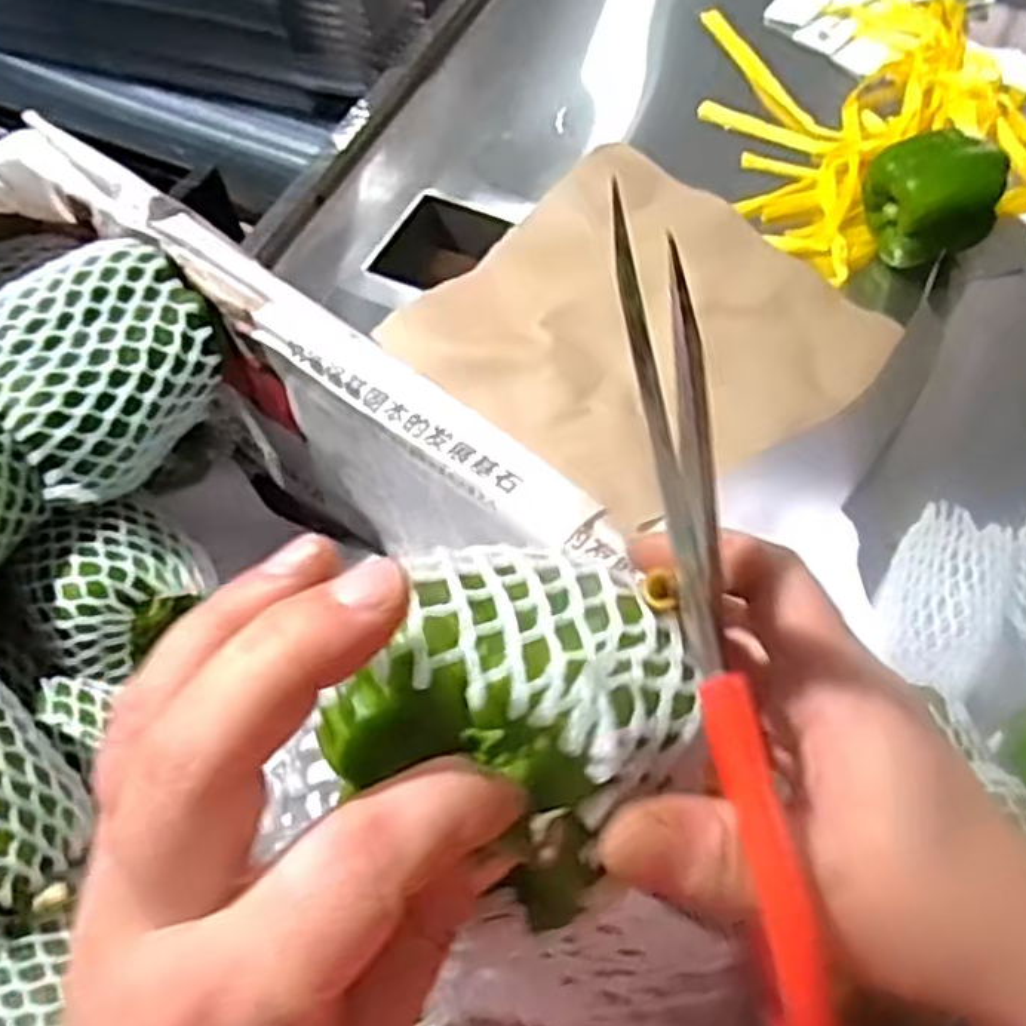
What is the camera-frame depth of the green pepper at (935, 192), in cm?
73.6
